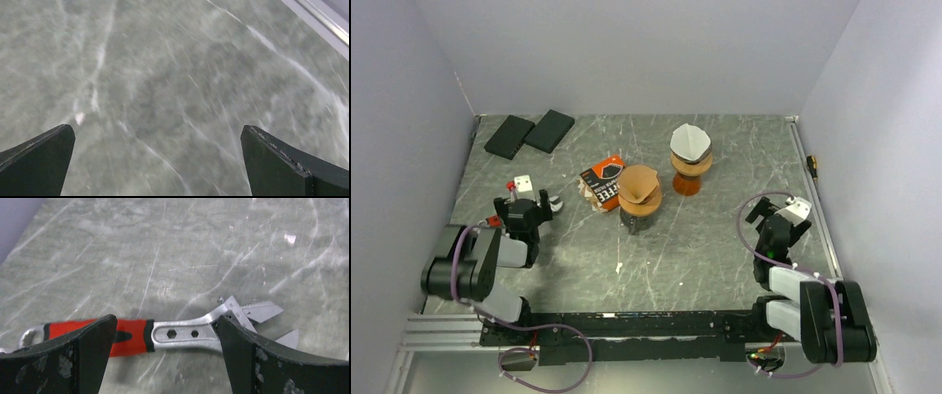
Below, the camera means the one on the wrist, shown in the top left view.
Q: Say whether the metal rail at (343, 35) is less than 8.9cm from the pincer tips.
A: Nope.
